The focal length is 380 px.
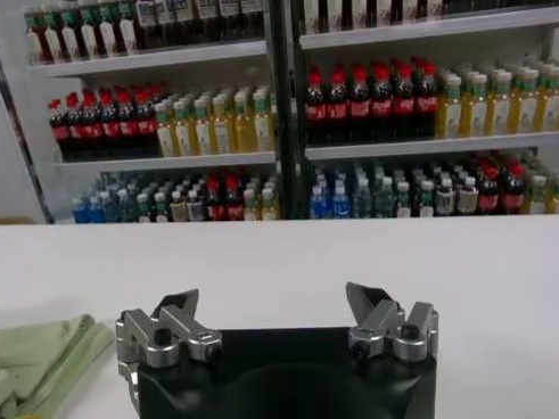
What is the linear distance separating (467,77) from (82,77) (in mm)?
1536

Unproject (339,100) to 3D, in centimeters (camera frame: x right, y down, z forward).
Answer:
(19.8, -35.8, 125.7)

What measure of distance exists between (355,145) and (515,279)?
86.6 centimetres

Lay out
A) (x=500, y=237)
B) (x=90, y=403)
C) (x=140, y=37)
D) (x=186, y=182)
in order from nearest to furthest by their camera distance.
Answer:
(x=90, y=403) < (x=500, y=237) < (x=140, y=37) < (x=186, y=182)

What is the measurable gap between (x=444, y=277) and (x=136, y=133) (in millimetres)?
1215

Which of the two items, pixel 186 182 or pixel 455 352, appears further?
pixel 186 182

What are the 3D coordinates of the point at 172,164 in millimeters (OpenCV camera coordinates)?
(-392, -164, 1364)

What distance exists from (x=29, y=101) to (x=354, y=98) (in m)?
1.823

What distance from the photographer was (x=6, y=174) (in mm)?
2227

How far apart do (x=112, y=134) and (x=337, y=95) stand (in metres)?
0.830

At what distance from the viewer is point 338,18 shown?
1194 millimetres

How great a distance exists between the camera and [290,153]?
4.115ft

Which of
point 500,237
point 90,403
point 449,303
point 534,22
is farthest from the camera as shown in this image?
point 534,22

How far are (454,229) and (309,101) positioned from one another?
79.5cm

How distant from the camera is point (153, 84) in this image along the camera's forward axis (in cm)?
144.8

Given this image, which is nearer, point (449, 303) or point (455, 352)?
point (455, 352)

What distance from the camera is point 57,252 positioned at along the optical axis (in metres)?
0.606

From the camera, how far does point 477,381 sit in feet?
1.088

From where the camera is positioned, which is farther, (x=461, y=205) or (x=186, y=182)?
(x=186, y=182)

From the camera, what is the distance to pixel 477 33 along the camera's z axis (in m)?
1.408

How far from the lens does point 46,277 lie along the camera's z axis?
0.539m

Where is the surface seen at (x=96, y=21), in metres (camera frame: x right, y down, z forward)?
(-0.631, -0.648, 1.272)

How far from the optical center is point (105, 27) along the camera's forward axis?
127.0cm
